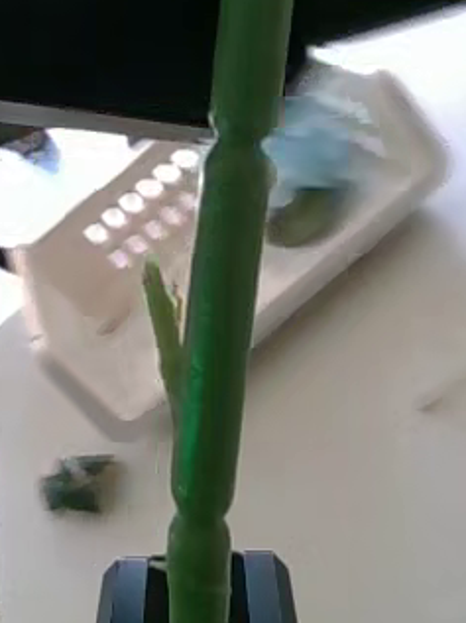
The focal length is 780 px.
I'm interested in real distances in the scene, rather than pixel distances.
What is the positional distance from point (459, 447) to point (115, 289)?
17.10 inches

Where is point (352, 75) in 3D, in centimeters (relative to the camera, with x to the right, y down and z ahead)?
(10.2, -20.0, 64.1)

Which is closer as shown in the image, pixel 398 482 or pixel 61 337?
pixel 398 482

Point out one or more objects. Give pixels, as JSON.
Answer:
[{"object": "green stem", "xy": [234, 211]}]

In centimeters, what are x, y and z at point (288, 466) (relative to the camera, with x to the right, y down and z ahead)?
(3.7, 10.6, 56.3)

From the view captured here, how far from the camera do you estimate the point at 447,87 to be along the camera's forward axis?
30.08 inches

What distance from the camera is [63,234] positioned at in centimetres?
79.8

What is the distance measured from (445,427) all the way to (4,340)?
60.4cm

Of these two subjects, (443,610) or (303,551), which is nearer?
(443,610)

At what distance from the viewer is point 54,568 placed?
24.87 inches

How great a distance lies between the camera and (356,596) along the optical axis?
473mm

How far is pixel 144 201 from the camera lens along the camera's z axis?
2.721 ft

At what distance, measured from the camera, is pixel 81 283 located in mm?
814

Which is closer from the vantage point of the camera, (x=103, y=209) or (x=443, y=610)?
(x=443, y=610)

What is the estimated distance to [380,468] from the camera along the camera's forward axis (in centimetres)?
52.0

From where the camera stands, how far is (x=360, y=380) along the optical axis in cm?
57.8

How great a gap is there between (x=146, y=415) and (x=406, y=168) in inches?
11.77

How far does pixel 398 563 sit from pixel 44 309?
371 millimetres
